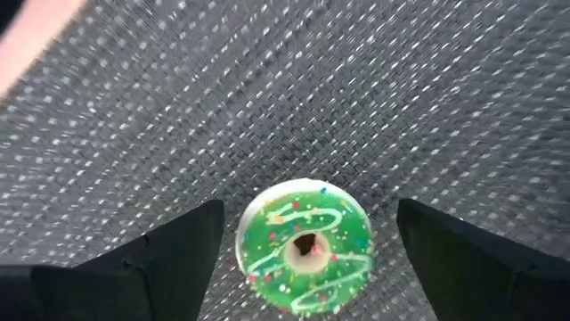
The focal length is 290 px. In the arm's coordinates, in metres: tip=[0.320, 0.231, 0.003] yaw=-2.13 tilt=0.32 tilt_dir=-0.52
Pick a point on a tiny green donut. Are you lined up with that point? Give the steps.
Tiny green donut: at (304, 235)
Going straight down, the gripper lands at: (313, 213)
Offset right in the picture ≈ -0.005 m
Offset up in the picture ≈ -0.004 m
Picture right, in the arm's axes = (cos(yaw), sin(yaw)) = (cos(-2.13), sin(-2.13)) = (-0.531, -0.848)
Picture up, in the arm's axes = (-sin(yaw), cos(yaw)) = (0.848, -0.531)
Move = offset right × picture right + offset up × picture up = -0.005 × (-0.531, -0.848) + (-0.004) × (0.848, -0.531) = (-0.001, 0.006) m
New position = tip + move = (0.320, 0.231) + (-0.001, 0.006) = (0.319, 0.237) m
Length of the move = √((-0.001)² + 0.006²) = 0.006 m
Lined up (within 0.02 m)? 0.006 < 0.02, so yes
